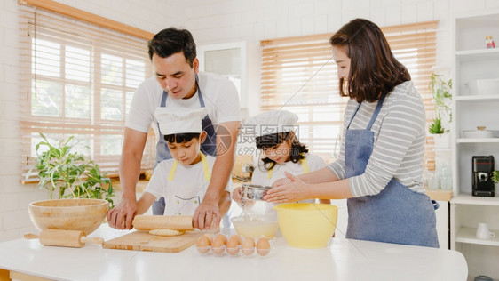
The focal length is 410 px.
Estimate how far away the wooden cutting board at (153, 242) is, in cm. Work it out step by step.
Opposite edges: (103, 242), (197, 241)
Physical size ≈ 28.9 cm
Size in the image = √((197 - 103)² + (242 - 241)²) = 94 px
Depth = focal length × physical size / size in the image = 410 × 28.9 / 94 = 126.1 cm
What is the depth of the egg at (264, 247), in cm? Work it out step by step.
Opposite edges: (263, 237), (263, 256)
Physical size ≈ 5.0 cm
Size in the image = 256 - 237 = 19 px
Depth = focal length × physical size / size in the image = 410 × 5.0 / 19 = 107.9 cm
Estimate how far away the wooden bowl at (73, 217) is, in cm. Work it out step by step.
Opposite edges: (28, 210), (108, 210)
Physical size ≈ 26.0 cm
Size in the image = 108 - 28 = 80 px
Depth = focal length × physical size / size in the image = 410 × 26.0 / 80 = 133.2 cm
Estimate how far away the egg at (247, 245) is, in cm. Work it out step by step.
Opposite edges: (247, 237), (247, 255)
Physical size ≈ 4.9 cm
Size in the image = 255 - 237 = 18 px
Depth = focal length × physical size / size in the image = 410 × 4.9 / 18 = 111.6 cm
